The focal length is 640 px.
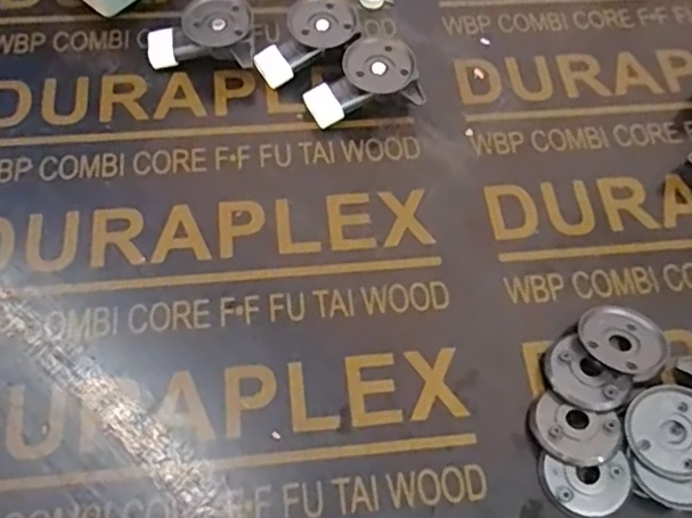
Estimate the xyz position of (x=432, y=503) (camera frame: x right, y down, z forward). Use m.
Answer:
(0.041, 0.117, 0.304)

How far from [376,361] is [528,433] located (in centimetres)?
8.3

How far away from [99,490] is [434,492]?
159 millimetres

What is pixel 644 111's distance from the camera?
0.417 meters

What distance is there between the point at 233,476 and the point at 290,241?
12.9 centimetres

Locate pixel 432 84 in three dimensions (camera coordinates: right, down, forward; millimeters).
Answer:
(55, -112, 410)

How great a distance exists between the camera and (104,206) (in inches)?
14.08

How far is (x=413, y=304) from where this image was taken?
34.7cm

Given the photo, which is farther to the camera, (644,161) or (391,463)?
(644,161)

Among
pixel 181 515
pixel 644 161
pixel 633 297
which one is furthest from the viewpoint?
pixel 644 161

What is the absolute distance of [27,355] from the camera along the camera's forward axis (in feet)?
1.042

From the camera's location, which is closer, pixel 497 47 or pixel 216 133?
pixel 216 133

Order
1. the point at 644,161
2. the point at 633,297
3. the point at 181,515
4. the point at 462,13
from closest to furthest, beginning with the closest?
the point at 181,515
the point at 633,297
the point at 644,161
the point at 462,13

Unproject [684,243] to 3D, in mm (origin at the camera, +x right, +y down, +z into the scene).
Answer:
(197, -9, 378)

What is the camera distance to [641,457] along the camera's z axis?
0.311 meters

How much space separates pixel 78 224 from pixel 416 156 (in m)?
0.202

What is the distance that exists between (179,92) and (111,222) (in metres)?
0.099

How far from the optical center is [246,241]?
0.356 m

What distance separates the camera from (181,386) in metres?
0.319

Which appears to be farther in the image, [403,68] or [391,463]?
[403,68]

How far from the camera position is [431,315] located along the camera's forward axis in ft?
1.133

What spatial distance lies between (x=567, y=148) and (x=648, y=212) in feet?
0.200

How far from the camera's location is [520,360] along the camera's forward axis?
0.339m
